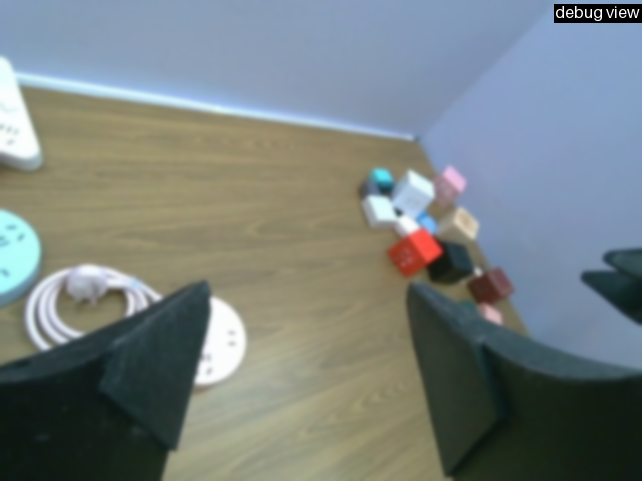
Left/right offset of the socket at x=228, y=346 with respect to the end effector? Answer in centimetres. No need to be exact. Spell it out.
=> left: ten centimetres
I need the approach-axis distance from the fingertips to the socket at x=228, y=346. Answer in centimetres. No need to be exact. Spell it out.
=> eleven centimetres
